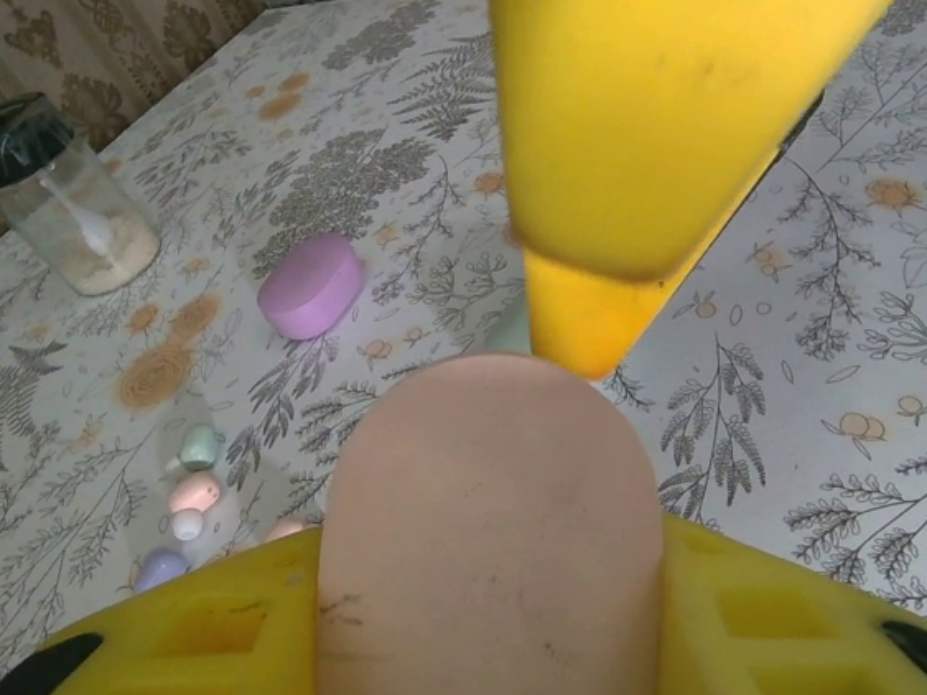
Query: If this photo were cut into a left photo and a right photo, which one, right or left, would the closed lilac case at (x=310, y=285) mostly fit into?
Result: Left
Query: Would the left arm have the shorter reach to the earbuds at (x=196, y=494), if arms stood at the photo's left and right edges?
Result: Yes
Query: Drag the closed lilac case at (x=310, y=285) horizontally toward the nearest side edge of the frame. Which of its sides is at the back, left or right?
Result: Right
